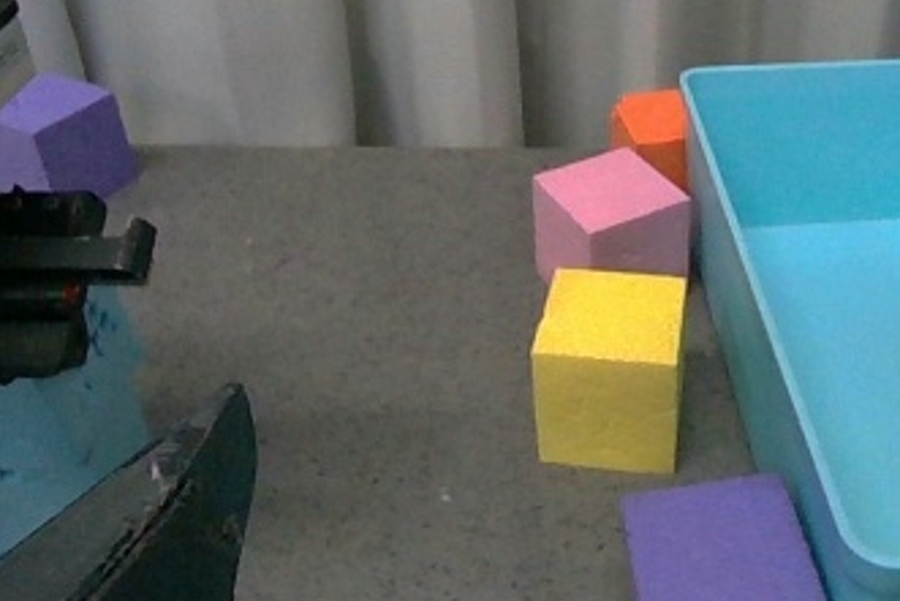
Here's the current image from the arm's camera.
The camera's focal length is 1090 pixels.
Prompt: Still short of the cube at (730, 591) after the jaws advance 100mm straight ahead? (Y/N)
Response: Y

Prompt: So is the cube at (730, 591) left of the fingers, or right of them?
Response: right

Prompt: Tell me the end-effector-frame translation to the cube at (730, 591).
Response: 36mm right; 217mm down; 154mm forward

